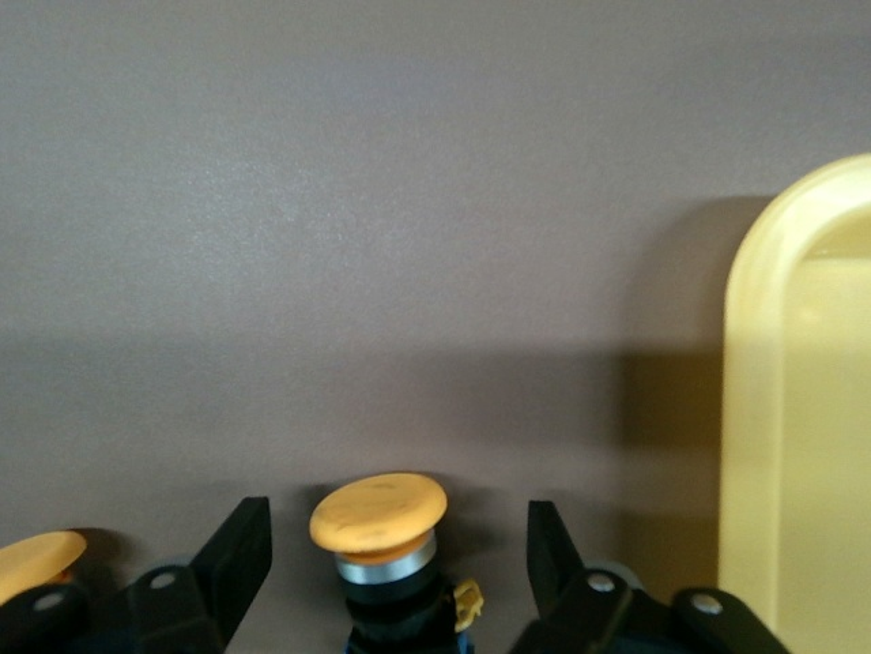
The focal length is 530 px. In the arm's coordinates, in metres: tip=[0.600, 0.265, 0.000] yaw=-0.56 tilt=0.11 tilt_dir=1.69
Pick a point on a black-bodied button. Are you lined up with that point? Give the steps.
Black-bodied button: pixel (384, 547)
Going straight down, the gripper lands at: (404, 521)
Error right in the picture ≈ -0.002 m
Error up in the picture ≈ 0.002 m
Picture right, in the arm's axes = (cos(yaw), sin(yaw)) = (cos(-0.56), sin(-0.56)) = (0.847, -0.531)
Picture up, in the arm's axes = (-sin(yaw), cos(yaw)) = (0.531, 0.847)
Move = error right × picture right + error up × picture up = -0.002 × (0.847, -0.531) + 0.002 × (0.531, 0.847) = (-0.001, 0.003) m
New position = tip + move = (0.600, 0.265) + (-0.001, 0.003) = (0.599, 0.268) m
Length of the move = √((-0.001)² + 0.003²) = 0.003 m
Lined up (within 0.02 m)? 0.003 < 0.02, so yes
